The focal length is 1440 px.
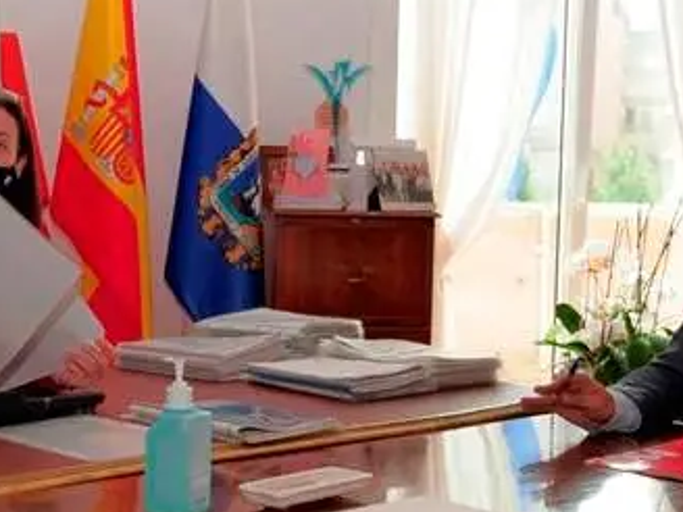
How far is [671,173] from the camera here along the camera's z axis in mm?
5240

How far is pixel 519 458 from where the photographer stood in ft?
6.67

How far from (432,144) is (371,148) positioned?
25.4 inches

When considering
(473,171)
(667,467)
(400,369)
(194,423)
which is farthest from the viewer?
(473,171)

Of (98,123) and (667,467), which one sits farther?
(98,123)

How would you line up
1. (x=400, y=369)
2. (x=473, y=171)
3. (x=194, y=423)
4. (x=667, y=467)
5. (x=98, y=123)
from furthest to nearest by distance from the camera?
(x=473, y=171) → (x=98, y=123) → (x=400, y=369) → (x=667, y=467) → (x=194, y=423)

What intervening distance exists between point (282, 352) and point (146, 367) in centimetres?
25

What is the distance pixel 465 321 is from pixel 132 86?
1.62 meters

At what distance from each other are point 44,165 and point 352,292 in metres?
1.00

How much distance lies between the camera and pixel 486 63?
4.85 meters

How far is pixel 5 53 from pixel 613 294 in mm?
2284

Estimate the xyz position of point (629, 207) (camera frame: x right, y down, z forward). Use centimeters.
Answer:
(100, -17, 520)

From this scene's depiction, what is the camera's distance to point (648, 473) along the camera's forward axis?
1.97m

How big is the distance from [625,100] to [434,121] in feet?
2.59

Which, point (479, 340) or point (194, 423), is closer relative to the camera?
point (194, 423)

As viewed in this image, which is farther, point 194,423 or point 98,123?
point 98,123

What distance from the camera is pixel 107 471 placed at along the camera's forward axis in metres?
1.81

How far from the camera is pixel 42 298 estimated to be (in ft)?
6.83

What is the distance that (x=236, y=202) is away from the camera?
14.0 feet

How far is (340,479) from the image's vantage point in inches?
68.8

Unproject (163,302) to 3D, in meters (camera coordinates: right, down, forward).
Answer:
(-0.55, 0.15, 4.46)

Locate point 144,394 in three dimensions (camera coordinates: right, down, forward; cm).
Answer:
(-33, 23, 238)

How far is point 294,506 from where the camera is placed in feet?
5.48
